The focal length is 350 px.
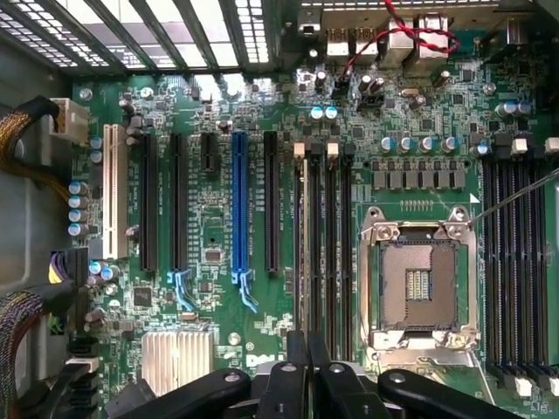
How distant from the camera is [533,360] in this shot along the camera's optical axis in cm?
22.1

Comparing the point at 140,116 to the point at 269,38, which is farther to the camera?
the point at 140,116

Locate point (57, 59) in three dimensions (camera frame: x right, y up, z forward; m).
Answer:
(-0.137, 0.095, 0.210)

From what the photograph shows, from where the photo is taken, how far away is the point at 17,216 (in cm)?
19.6

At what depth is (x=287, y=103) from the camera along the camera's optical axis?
0.231 meters

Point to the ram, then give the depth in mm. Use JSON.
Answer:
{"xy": [302, 245], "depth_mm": 227}

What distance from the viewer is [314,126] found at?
9.08 inches

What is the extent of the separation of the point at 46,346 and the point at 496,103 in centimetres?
33.7

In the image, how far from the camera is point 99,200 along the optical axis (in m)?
0.231

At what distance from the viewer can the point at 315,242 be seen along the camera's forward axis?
22.7 centimetres

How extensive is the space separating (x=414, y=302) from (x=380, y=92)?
140 mm

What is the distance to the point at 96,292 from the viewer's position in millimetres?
231

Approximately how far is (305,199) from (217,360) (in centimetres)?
12.2

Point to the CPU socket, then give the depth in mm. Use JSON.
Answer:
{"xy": [419, 279], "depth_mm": 226}

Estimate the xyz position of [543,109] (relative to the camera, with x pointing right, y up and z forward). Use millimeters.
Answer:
(177, 70, 227)

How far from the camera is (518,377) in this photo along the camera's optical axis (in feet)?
0.691

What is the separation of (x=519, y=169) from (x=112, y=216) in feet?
0.866

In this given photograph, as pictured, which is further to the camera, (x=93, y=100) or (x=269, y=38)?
(x=93, y=100)
